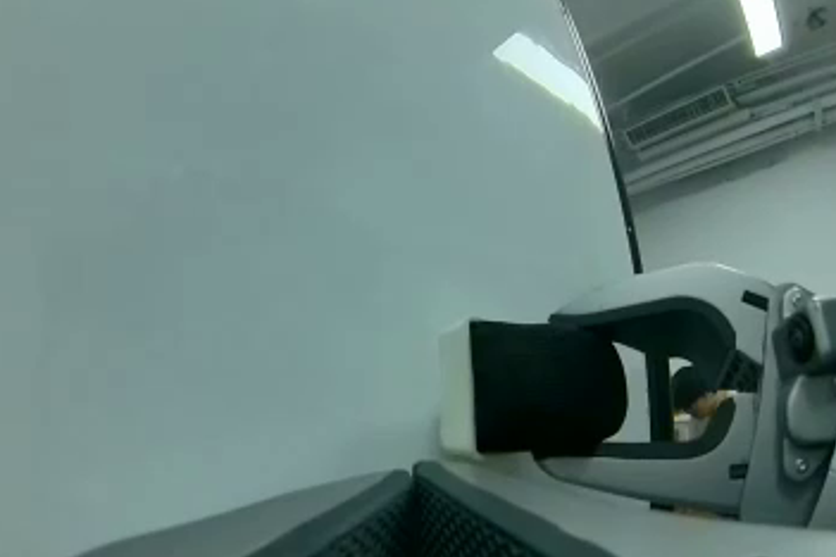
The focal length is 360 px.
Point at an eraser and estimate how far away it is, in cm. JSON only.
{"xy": [546, 391], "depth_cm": 14.2}
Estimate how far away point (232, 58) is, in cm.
13.3
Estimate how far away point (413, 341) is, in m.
0.158
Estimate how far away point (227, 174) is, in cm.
12.5
